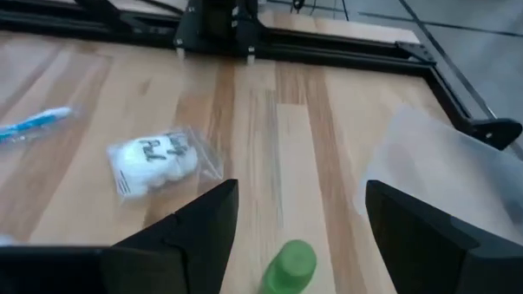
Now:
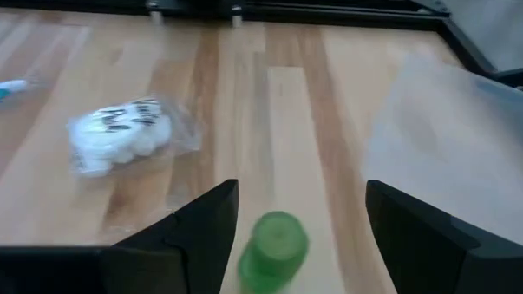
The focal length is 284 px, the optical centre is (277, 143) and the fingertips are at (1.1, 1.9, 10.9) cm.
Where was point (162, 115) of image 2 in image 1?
[189, 147]
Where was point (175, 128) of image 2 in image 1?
[201, 159]
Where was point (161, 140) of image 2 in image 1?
[189, 168]
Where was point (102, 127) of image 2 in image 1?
[142, 156]
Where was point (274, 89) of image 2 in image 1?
[282, 125]
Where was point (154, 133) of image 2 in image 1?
[184, 162]
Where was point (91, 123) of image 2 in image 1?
[132, 152]
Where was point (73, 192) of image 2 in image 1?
[115, 212]
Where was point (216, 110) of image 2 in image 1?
[233, 143]
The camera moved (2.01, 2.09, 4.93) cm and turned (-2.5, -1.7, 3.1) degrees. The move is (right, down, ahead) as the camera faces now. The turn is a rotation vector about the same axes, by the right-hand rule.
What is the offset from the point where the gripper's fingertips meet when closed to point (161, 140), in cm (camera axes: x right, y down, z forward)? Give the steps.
In image 1: (189, 168)
Lens distortion: small
With the camera's turn undone = (189, 168) rotated by (2.5, 1.7, -3.1) degrees = (200, 160)
Shift in x = 200 - 161 = 39 px
Pixels from centre = 200 - 277 = -77 px
Depth = (focal length * move right - pixels from centre * move ahead) / shift = (284 * 2.01 - (-77) * 4.93) / 39 = (570.84 - (-379.61)) / 39 = 950.45 / 39 = 24.4 cm
Right of the camera = (x - centre x) * depth / focal length = (161 - 277) * 24.4 / 284 = -10.0 cm
Down from the camera = (y - centre y) * depth / focal length = (140 - 143) * 24.4 / 284 = -0.3 cm
Offset = (right, down, depth) - fingertips = (-10.0, -0.3, 24.4) - (1.1, 1.9, 10.9) = (-11.1, -2.2, 13.5) cm
Would closing now pinch that exact spot? no
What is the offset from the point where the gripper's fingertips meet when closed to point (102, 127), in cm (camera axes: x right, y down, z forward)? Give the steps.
In image 1: (142, 156)
Lens distortion: small
With the camera's turn undone = (142, 156) rotated by (2.5, 1.7, -3.1) degrees = (153, 150)
Shift in x = 153 - 102 = 51 px
Pixels from centre = 153 - 277 = -124 px
Depth = (focal length * move right - pixels from centre * move ahead) / shift = (284 * 2.01 - (-124) * 4.93) / 51 = (570.84 - (-611.32)) / 51 = 1182.16 / 51 = 23.2 cm
Right of the camera = (x - centre x) * depth / focal length = (102 - 277) * 23.2 / 284 = -14.3 cm
Down from the camera = (y - centre y) * depth / focal length = (127 - 143) * 23.2 / 284 = -1.3 cm
Offset = (right, down, depth) - fingertips = (-14.3, -1.3, 23.2) - (1.1, 1.9, 10.9) = (-15.4, -3.2, 12.3) cm
Would closing now pinch that exact spot? no
